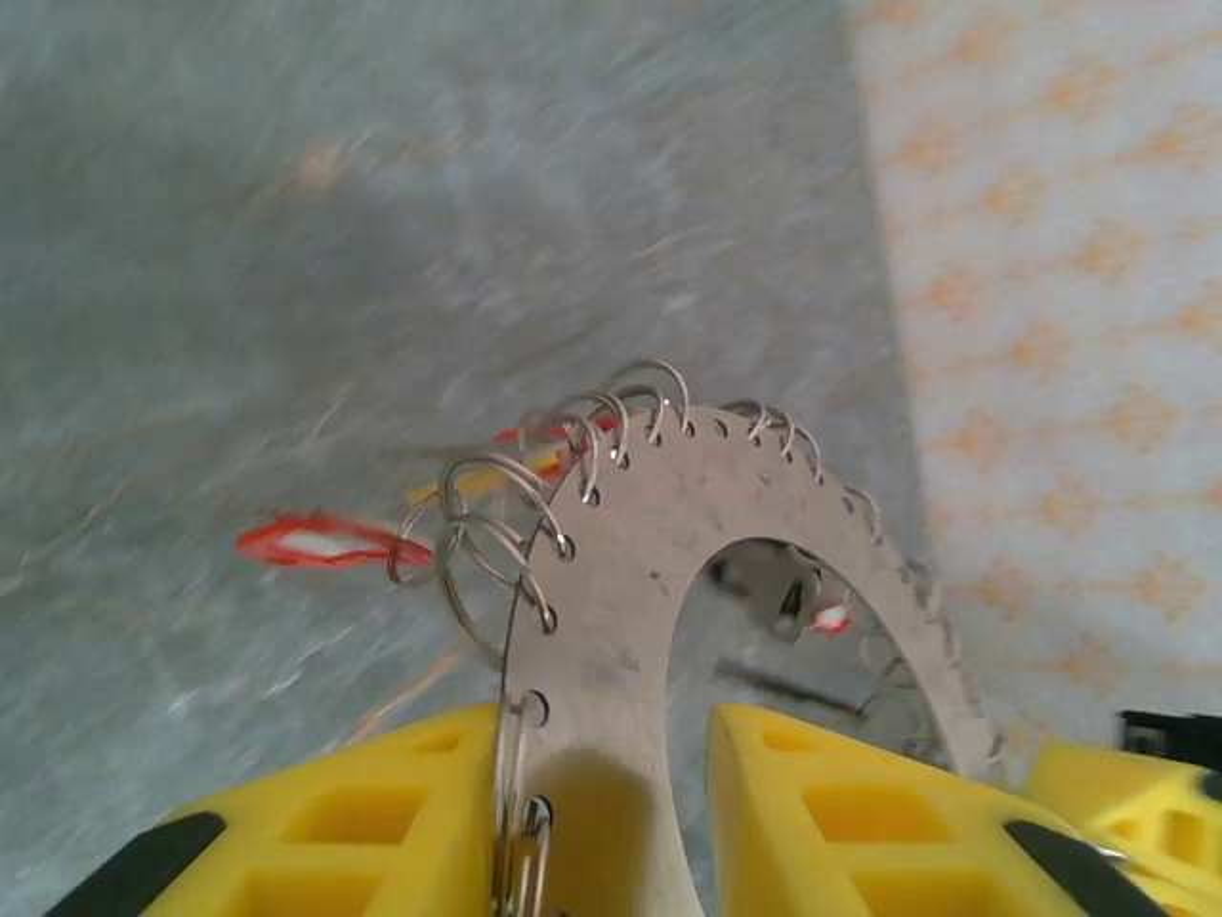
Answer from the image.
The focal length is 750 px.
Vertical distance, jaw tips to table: 15.1 cm
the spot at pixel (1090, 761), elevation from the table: 18.0 cm
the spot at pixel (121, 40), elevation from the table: 0.0 cm
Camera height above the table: 21.5 cm
